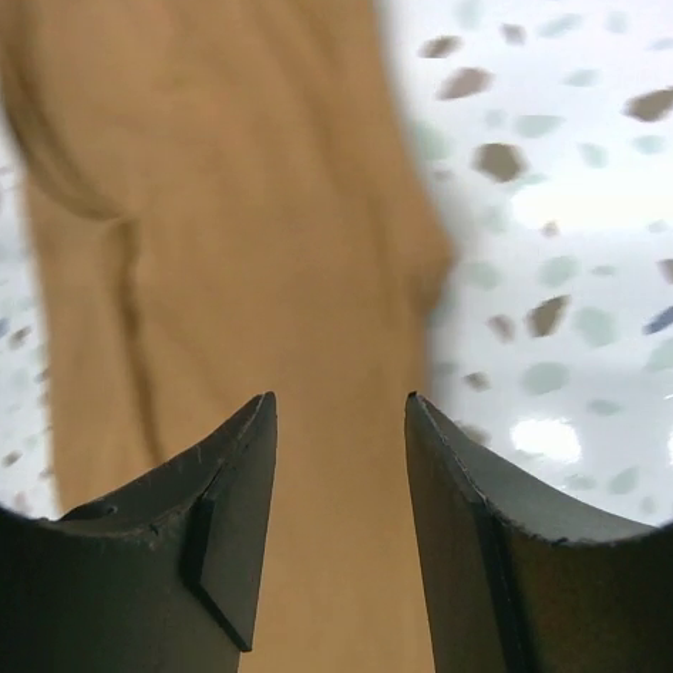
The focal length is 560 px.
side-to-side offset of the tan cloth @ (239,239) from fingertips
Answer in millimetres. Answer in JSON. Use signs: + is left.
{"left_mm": 55}
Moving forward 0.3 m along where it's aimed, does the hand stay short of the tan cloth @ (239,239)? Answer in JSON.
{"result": false}
